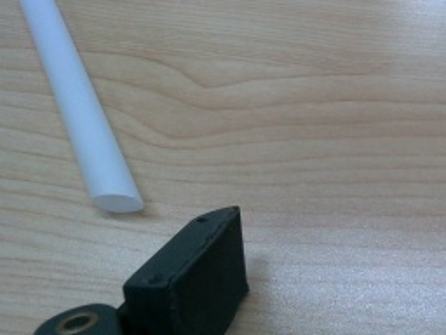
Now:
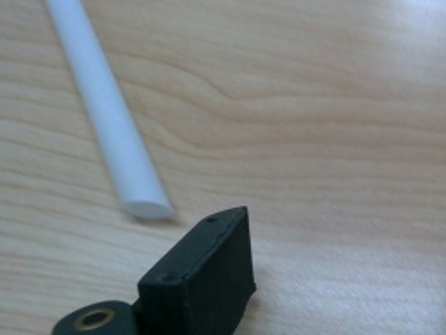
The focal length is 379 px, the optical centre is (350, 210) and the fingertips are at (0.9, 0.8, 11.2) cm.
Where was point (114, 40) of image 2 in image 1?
[89, 39]
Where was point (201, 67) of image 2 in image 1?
[175, 58]
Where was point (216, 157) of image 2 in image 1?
[190, 147]
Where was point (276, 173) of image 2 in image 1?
[250, 159]
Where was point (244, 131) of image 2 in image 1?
[218, 119]
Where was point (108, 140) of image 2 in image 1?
[79, 137]
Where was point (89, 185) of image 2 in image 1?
[65, 184]
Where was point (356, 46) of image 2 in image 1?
[343, 24]
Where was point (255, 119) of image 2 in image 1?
[229, 106]
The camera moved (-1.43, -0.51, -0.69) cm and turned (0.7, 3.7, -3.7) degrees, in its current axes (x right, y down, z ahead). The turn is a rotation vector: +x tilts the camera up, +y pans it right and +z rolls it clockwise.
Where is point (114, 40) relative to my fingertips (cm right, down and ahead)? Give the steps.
Same point in image 1: (89, 39)
Lens distortion: small
Without the rotation = (89, 39) rotated by (-0.7, -3.7, 3.7) degrees = (65, 19)
Parallax in x = 65 - 114 = -49 px
Pixels from centre = 65 - 350 = -285 px
Depth = (focal length * move right - pixels from centre * move ahead) / parallax = (379 * (-1.43) - (-285) * (-0.69)) / (-49) = (-541.97 - 196.65) / (-49) = -738.62 / (-49) = 15.1 cm
Right of the camera = (x - centre x) * depth / focal length = (114 - 350) * 15.1 / 379 = -9.4 cm
Down from the camera = (y - centre y) * depth / focal length = (40 - 210) * 15.1 / 379 = -6.8 cm
Offset = (right, down, depth) - fingertips = (-9.4, -6.8, 15.1) - (0.9, 0.8, 11.2) = (-10.3, -7.6, 3.9) cm
Between the fingers? no
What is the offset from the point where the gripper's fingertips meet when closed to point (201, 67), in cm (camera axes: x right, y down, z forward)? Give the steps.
Same point in image 1: (175, 58)
Lens distortion: small
Without the rotation = (175, 58) rotated by (-0.7, -3.7, 3.7) degrees = (156, 47)
Parallax in x = 156 - 201 = -45 px
Pixels from centre = 156 - 350 = -194 px
Depth = (focal length * move right - pixels from centre * move ahead) / parallax = (379 * (-1.43) - (-194) * (-0.69)) / (-45) = (-541.97 - 133.86) / (-45) = -675.83 / (-45) = 15.0 cm
Right of the camera = (x - centre x) * depth / focal length = (201 - 350) * 15.0 / 379 = -5.9 cm
Down from the camera = (y - centre y) * depth / focal length = (67 - 210) * 15.0 / 379 = -5.7 cm
Offset = (right, down, depth) - fingertips = (-5.9, -5.7, 15.0) - (0.9, 0.8, 11.2) = (-6.8, -6.5, 3.8) cm
Between the fingers? no
